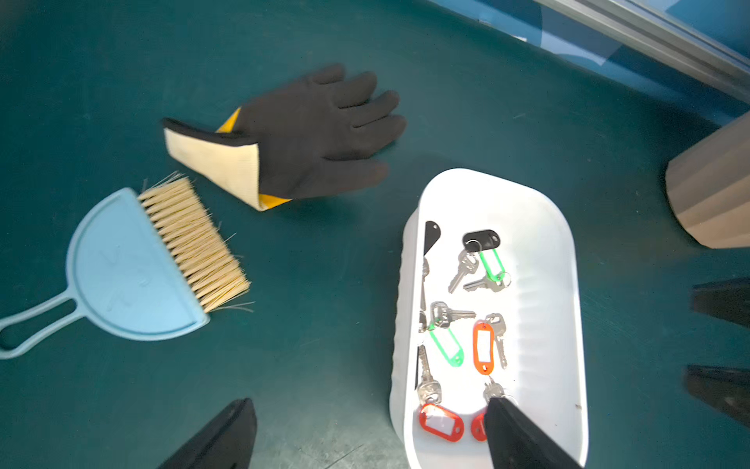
Should someone push the black glove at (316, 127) rightward, as the camera sees it, to bring it within the gripper's reach?
yes
Scanning the image from left to right, would you reach the black glove before or after the gripper?
before
